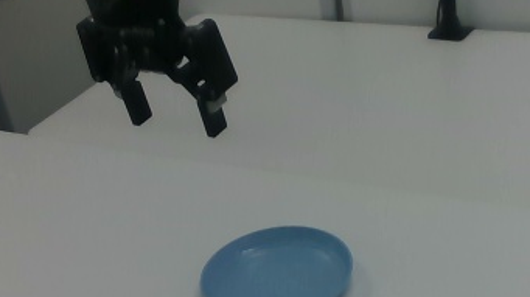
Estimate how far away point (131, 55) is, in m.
0.81
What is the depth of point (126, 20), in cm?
75.9
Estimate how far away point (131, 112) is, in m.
0.87
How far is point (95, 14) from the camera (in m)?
0.77
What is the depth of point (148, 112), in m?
0.88
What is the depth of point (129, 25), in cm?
76.2
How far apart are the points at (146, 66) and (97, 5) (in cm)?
7.3
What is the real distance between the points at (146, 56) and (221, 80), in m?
0.07
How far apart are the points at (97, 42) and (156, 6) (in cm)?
9.6
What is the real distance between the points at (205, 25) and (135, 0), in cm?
5.9
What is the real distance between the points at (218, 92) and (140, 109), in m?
0.12
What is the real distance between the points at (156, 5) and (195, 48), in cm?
4.6
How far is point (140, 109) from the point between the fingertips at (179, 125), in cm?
4.4
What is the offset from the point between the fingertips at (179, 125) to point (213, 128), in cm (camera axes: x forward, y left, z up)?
-3.6, -3.5, -0.7
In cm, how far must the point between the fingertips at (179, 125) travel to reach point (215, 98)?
6.6
